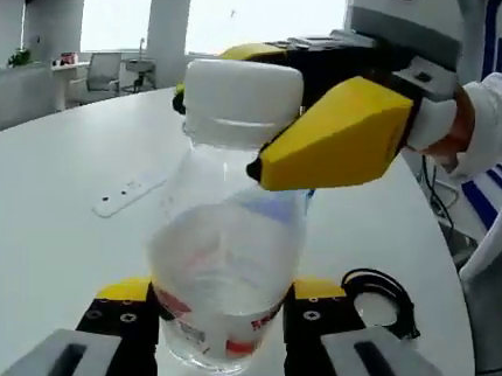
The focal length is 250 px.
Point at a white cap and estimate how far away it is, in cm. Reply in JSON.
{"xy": [241, 102], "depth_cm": 5.7}
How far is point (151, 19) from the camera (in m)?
2.707
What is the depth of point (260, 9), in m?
2.181
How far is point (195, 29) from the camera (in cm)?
256.2
